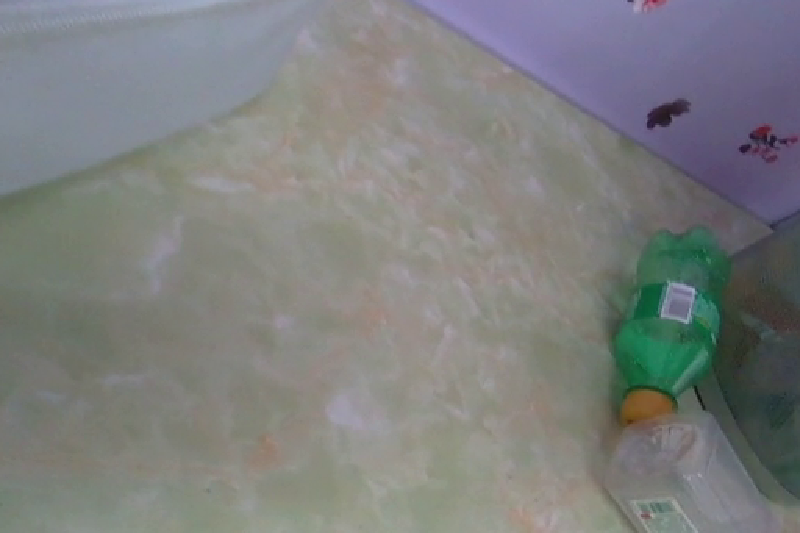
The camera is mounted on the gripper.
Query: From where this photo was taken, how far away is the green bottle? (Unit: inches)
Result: 15.0 inches, roughly.
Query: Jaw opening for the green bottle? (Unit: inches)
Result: 2.2 inches
